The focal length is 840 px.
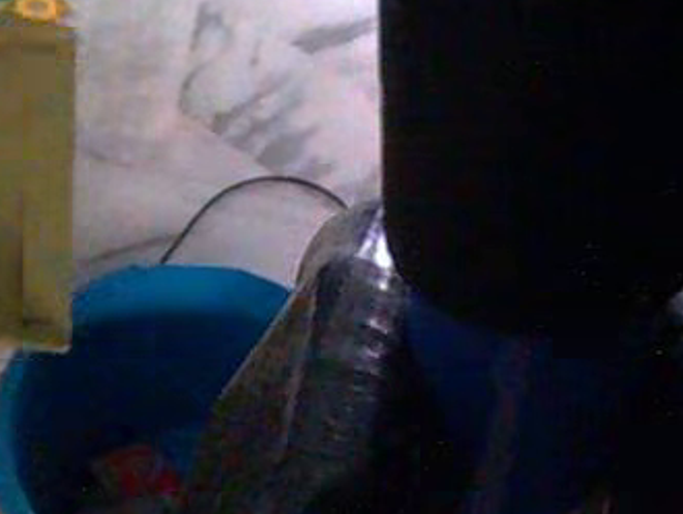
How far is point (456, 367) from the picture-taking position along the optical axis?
0.066m

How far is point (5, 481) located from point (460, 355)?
0.563m

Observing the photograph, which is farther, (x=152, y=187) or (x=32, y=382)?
(x=152, y=187)

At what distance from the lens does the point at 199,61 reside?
44.61 inches

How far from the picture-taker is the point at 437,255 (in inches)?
2.42

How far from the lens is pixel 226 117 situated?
42.51 inches

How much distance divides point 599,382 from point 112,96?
107.3cm

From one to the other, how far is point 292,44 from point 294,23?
0.157 feet

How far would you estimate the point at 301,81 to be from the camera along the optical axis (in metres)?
1.139

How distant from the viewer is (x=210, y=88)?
1108mm

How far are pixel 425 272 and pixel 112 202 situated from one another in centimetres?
95.6

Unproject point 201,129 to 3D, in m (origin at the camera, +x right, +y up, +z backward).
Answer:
(-0.173, 0.160, -1.061)

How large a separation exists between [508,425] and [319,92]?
1093 millimetres

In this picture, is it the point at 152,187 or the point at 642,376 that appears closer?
the point at 642,376

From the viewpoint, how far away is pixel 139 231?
3.149ft

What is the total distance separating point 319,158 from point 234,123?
0.389 ft

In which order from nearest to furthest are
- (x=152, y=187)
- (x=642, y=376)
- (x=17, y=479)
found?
(x=642, y=376) → (x=17, y=479) → (x=152, y=187)

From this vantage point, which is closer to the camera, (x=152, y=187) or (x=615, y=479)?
(x=615, y=479)

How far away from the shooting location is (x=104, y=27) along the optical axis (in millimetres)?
1141

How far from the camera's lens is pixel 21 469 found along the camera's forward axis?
595 mm

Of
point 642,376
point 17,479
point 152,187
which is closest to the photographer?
point 642,376

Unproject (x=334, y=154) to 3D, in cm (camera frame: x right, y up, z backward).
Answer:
(-0.8, 13.1, -107.0)

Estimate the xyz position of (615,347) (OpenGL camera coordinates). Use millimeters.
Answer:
(21, -7, -63)
